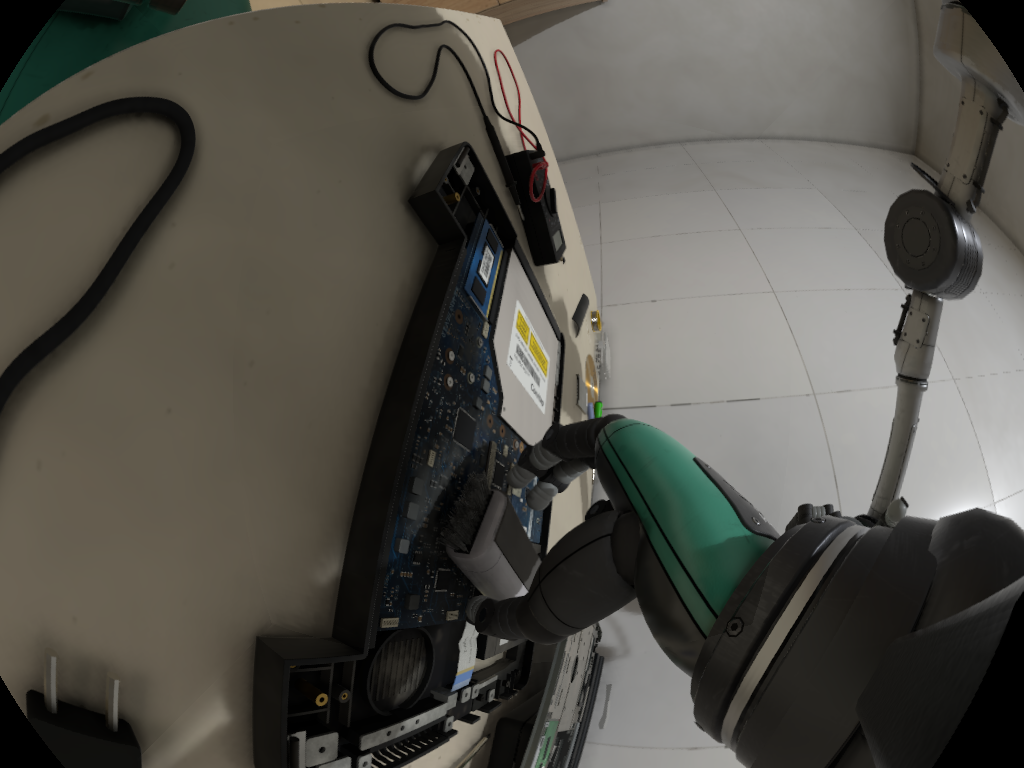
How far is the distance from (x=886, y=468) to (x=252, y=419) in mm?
491

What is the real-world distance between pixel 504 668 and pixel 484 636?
0.188 ft

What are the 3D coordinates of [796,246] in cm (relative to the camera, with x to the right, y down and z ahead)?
(81.6, -39.4, 73.5)

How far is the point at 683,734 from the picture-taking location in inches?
11.33

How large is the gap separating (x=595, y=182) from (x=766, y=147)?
94.2cm

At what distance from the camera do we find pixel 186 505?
0.07 m

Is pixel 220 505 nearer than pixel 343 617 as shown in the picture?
Yes

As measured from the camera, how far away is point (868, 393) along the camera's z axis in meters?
0.45

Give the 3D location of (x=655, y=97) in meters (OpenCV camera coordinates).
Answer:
(0.695, -1.387, 1.226)

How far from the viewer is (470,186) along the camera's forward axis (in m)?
0.23

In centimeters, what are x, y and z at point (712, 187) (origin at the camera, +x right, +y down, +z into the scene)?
(74.9, -73.4, 103.9)

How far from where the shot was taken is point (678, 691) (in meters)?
0.34

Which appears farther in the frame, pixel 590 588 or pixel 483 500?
pixel 483 500

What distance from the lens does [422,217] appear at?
0.18 meters

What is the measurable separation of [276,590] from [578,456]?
13.9 centimetres

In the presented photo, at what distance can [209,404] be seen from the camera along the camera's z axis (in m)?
0.08

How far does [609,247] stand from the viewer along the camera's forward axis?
1001 millimetres

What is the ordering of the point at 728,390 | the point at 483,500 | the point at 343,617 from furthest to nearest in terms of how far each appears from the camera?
the point at 728,390 > the point at 483,500 > the point at 343,617

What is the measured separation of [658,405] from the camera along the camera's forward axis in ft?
2.11

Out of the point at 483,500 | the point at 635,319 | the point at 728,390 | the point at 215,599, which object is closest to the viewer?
the point at 215,599

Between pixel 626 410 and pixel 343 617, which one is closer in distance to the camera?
pixel 343 617

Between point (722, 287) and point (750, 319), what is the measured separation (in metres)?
0.13

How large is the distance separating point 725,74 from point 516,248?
1.85m
